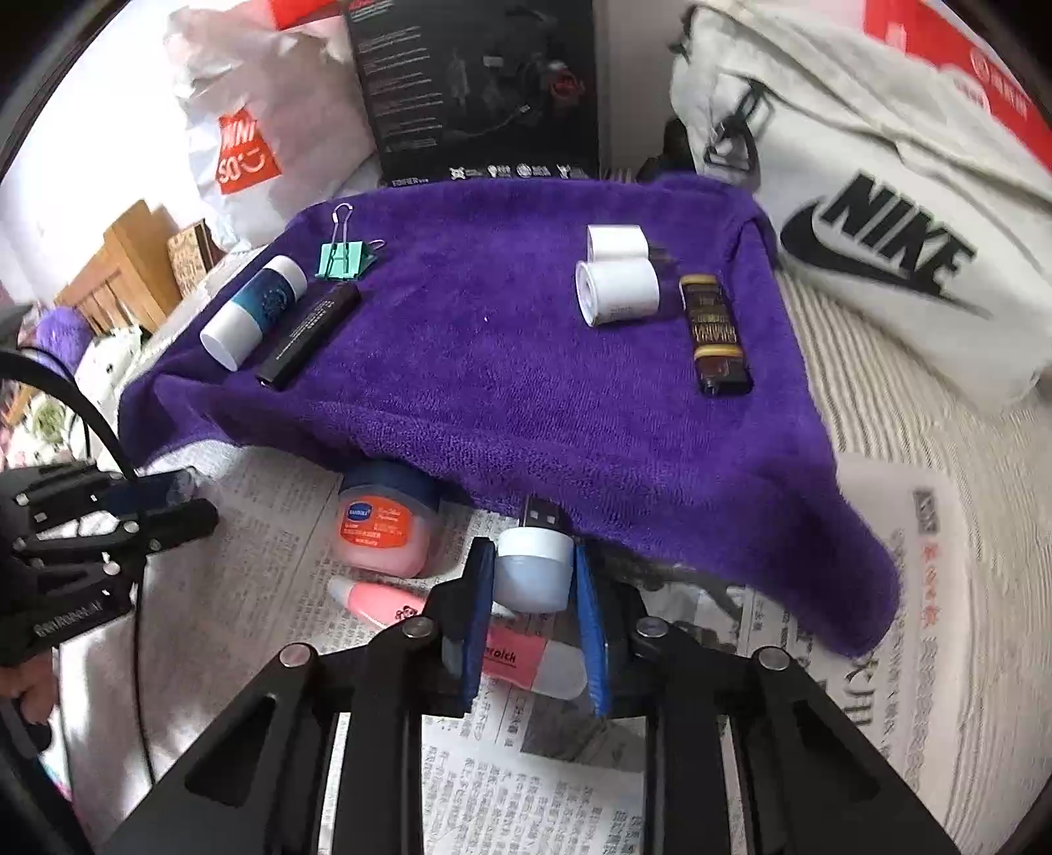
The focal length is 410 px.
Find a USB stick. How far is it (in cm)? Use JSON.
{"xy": [543, 512], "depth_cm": 11.5}
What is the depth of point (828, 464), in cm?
9.4
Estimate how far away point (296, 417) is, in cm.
12.5
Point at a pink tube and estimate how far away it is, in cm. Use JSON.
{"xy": [515, 656], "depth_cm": 10.2}
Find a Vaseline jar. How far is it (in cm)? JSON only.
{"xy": [385, 527], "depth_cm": 11.8}
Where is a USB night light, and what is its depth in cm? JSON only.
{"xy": [531, 569], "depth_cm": 10.7}
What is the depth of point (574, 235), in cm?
22.9
